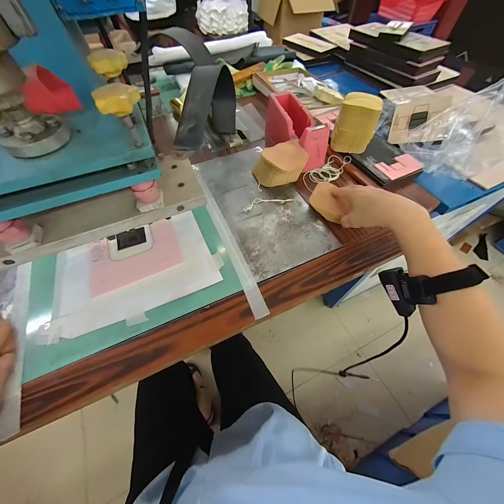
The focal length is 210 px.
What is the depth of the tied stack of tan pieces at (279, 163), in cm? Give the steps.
Edge pixels: (255, 165), (305, 165)
True size ≈ 11.2 cm
Size in pixels = 305 − 255 = 50 px
Depth = focal length × true size ÷ size in pixels = 210 × 11.2 ÷ 50 = 47.0 cm
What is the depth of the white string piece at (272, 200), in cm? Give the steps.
Edge pixels: (242, 210), (292, 198)
True size ≈ 10.9 cm
Size in pixels = √((292 − 242)² + (210 − 198)²) = 51 px
Depth = focal length × true size ÷ size in pixels = 210 × 10.9 ÷ 51 = 44.9 cm
